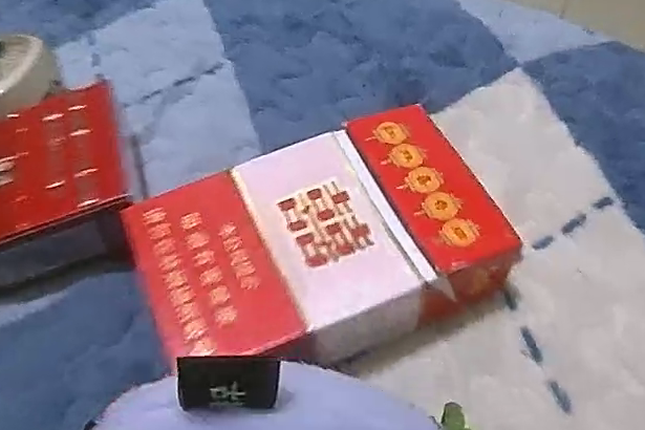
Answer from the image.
> Suppose the picture is shown in a mirror. Does the black tag at <207, 382> then appear on the right?
yes
> After a quarter turn to the right, which edge would the black tag at <207, 382> be closer to, the bottom or top?
top
